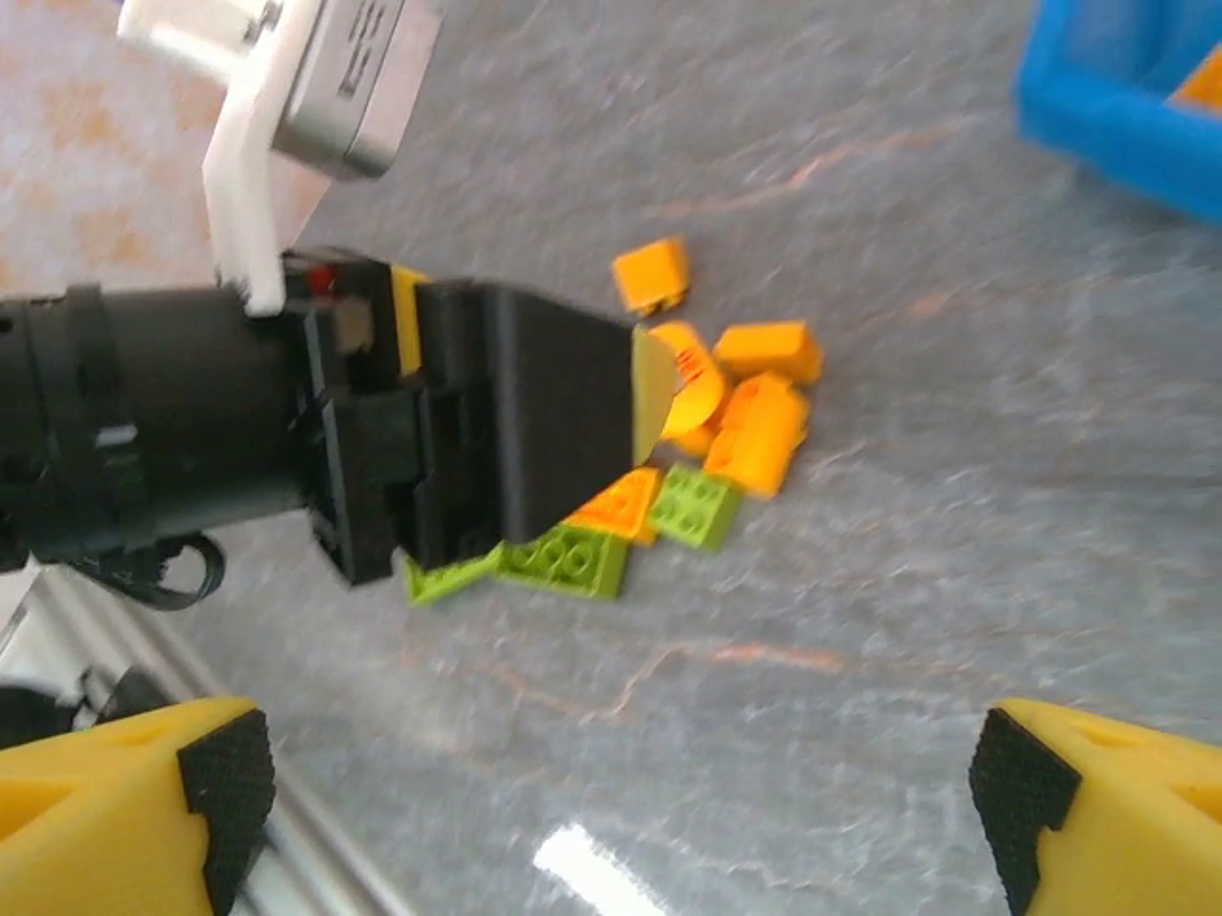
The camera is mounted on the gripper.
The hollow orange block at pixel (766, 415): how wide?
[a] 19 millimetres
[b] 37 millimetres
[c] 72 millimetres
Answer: [b]
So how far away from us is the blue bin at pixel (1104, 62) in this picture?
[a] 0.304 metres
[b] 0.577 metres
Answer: [a]
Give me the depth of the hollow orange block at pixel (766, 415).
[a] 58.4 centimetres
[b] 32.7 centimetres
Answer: [b]
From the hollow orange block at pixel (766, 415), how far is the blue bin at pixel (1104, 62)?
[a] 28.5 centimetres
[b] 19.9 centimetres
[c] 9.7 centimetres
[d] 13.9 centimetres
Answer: [b]
